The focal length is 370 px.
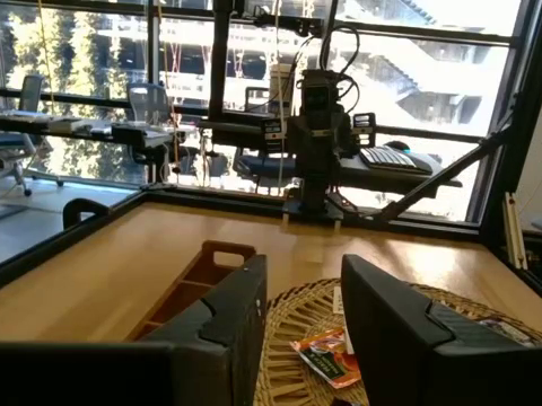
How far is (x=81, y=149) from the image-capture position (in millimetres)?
3385

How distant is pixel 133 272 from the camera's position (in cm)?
49.1

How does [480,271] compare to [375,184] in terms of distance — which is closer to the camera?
[480,271]

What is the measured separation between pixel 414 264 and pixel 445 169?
23.1 centimetres

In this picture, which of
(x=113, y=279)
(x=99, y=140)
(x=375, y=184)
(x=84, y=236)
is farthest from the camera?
(x=99, y=140)

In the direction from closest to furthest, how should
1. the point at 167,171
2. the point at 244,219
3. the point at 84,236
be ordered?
the point at 84,236 → the point at 244,219 → the point at 167,171

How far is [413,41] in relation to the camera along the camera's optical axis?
2754mm

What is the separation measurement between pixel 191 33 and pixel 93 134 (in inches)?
62.23

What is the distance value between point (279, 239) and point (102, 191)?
3.231m

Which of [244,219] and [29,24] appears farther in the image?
[29,24]

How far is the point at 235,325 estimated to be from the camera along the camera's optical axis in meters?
0.063

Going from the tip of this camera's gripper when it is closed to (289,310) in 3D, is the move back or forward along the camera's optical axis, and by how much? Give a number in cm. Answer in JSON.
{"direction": "forward", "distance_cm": 32.2}

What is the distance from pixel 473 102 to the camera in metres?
2.801

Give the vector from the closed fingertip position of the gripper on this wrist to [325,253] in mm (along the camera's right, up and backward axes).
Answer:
(82, -66, -513)

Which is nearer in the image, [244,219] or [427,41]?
[244,219]

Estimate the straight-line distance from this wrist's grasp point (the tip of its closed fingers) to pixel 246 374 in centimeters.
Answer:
4.5

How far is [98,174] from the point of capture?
342.5 cm

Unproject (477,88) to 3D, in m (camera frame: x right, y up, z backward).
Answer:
(1.577, 0.877, -2.771)

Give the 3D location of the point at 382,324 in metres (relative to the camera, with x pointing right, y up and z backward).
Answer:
(0.025, -0.027, -0.081)

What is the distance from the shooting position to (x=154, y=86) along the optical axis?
3166mm

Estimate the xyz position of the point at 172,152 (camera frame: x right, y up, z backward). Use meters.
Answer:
(-0.668, 0.339, -2.481)

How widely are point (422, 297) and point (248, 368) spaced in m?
0.038

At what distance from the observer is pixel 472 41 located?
2.684 m

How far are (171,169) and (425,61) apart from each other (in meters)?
2.063

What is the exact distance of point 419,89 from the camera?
2.830 metres

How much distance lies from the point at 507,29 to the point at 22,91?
4.138m

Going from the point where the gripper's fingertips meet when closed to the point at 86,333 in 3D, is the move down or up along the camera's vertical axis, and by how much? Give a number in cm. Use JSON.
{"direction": "down", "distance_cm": 10.8}
